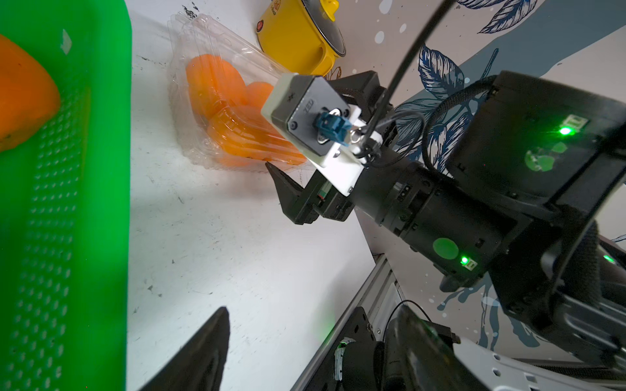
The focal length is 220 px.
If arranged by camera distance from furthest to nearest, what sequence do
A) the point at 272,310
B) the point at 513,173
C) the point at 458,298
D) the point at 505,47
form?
the point at 458,298, the point at 505,47, the point at 272,310, the point at 513,173

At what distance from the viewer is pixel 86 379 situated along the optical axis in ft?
0.283

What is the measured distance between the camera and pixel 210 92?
23.4cm

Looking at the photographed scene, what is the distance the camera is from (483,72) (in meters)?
0.405

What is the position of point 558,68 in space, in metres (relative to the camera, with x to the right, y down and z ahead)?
(0.396, -0.184, 0.353)

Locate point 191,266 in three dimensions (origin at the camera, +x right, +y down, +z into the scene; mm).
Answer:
(-118, 69, 216)

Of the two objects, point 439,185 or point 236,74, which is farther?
point 236,74

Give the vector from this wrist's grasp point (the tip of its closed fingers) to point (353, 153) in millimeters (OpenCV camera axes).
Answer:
(26, -73, 44)

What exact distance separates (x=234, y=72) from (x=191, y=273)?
0.223 meters

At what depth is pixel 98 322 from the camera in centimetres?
9.2

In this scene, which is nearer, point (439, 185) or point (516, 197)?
point (516, 197)

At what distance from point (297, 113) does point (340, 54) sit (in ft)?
1.370

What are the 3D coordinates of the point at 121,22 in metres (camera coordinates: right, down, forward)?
(-0.127, -0.105, 0.146)

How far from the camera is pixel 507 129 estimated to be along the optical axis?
0.116 m

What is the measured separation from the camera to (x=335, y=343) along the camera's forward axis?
321 millimetres

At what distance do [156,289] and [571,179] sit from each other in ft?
0.964

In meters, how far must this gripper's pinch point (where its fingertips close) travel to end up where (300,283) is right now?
0.237

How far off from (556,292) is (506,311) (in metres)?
0.030

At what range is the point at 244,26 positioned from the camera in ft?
1.448

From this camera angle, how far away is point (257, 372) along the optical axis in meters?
0.229

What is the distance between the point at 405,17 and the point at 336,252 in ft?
1.585

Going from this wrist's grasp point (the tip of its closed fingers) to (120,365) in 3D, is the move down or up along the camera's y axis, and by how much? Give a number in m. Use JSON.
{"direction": "down", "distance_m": 0.018}

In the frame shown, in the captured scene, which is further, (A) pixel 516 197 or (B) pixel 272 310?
(B) pixel 272 310

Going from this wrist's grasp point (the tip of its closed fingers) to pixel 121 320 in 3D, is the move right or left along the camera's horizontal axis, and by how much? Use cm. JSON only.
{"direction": "left", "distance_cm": 8.4}

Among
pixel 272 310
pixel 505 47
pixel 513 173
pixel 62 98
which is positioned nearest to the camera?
pixel 513 173

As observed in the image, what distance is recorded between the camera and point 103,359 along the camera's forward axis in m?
0.090

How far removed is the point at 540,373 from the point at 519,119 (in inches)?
10.40
